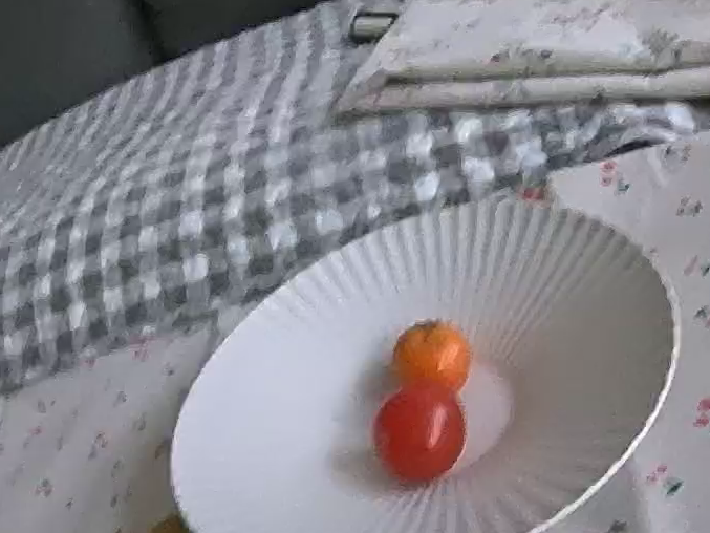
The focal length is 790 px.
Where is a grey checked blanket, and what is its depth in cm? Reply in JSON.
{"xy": [160, 206], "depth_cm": 51.4}
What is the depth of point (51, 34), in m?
0.933
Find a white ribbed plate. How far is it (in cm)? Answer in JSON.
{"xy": [562, 311], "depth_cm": 31.7}
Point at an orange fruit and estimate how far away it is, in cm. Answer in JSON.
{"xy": [434, 353], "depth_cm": 32.5}
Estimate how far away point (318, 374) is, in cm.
36.7
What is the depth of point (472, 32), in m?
0.481
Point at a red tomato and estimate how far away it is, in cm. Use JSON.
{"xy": [416, 424], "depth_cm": 29.4}
